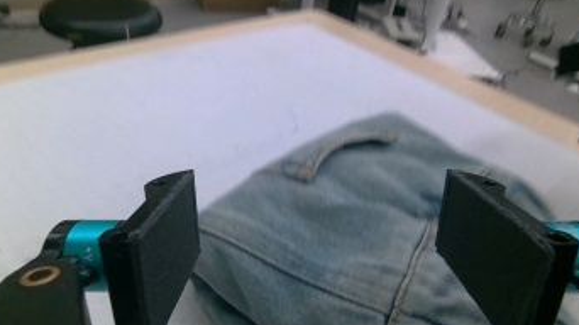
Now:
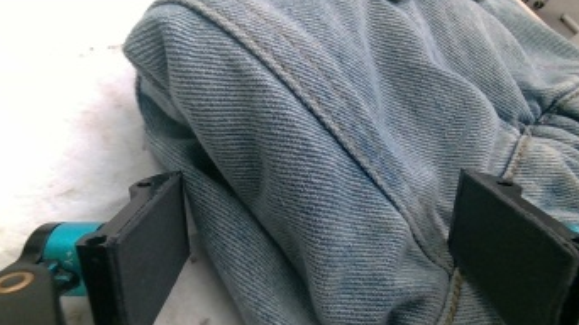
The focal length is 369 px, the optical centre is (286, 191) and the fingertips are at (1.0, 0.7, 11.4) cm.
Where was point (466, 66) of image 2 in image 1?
[372, 195]
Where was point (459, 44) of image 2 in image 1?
[363, 185]
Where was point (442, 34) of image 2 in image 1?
[349, 184]
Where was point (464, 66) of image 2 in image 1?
[371, 195]
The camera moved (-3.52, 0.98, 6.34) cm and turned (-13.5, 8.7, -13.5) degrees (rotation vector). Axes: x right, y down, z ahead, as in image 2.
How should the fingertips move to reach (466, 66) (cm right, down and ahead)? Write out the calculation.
Same point in image 1: (372, 195)
Lens distortion: small
Without the rotation = (372, 195) rotated by (13.5, -8.7, 13.5) degrees = (323, 122)
Shift in x = 323 - 466 = -143 px
Pixels from centre = 323 - 286 = 37 px
Depth = (focal length * move right - pixels from centre * move ahead) / shift = (369 * (-3.52) - 37 * 6.34) / (-143) = (-1298.88 - 234.58) / (-143) = -1533.46 / (-143) = 10.7 cm
Right of the camera = (x - centre x) * depth / focal length = (466 - 286) * 10.7 / 369 = 5.2 cm
Down from the camera = (y - centre y) * depth / focal length = (66 - 191) * 10.7 / 369 = -3.6 cm
Offset = (right, down, depth) - fingertips = (5.2, -3.6, 10.7) - (1.0, 0.7, 11.4) = (4.2, -4.3, -0.7) cm
Between the fingers? no
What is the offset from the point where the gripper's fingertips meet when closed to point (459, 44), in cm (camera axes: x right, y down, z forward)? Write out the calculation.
Same point in image 1: (363, 185)
Lens distortion: small
Without the rotation = (363, 185) rotated by (13.5, -8.7, 13.5) degrees = (317, 110)
Shift in x = 317 - 459 = -142 px
Pixels from centre = 317 - 286 = 31 px
Depth = (focal length * move right - pixels from centre * move ahead) / shift = (369 * (-3.52) - 31 * 6.34) / (-142) = (-1298.88 - 196.54) / (-142) = -1495.42 / (-142) = 10.5 cm
Right of the camera = (x - centre x) * depth / focal length = (459 - 286) * 10.5 / 369 = 4.9 cm
Down from the camera = (y - centre y) * depth / focal length = (44 - 191) * 10.5 / 369 = -4.2 cm
Offset = (right, down, depth) - fingertips = (4.9, -4.2, 10.5) - (1.0, 0.7, 11.4) = (3.9, -4.9, -0.9) cm
Between the fingers? no
